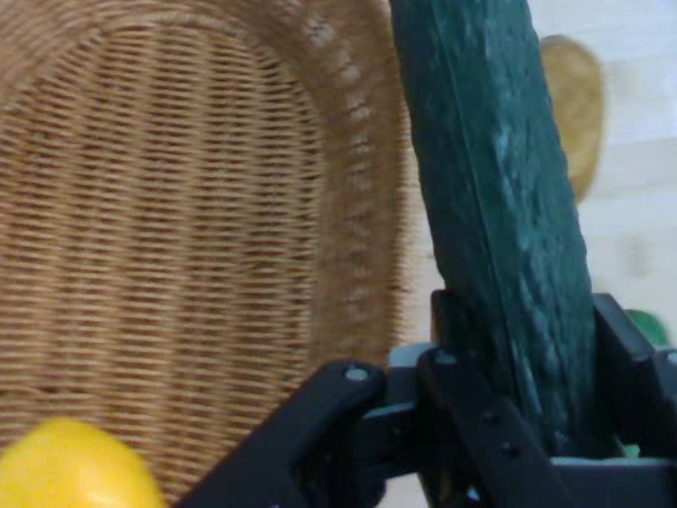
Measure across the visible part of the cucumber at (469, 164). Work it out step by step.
Real size ≈ 2.9 cm
Edge pixels: (420, 175), (559, 145)
Size in pixels = sqrt((559 - 420)^2 + (175 - 145)^2) = 142 px
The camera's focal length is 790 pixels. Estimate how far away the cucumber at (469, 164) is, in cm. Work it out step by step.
Depth = focal length * real size / size in pixels = 790 * 2.9 / 142 = 16.1 cm
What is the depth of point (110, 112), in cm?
41.7
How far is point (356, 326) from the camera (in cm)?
36.1
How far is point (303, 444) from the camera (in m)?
0.110
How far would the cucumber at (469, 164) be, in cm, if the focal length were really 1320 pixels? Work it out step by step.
Depth = focal length * real size / size in pixels = 1320 * 2.9 / 142 = 27.0 cm
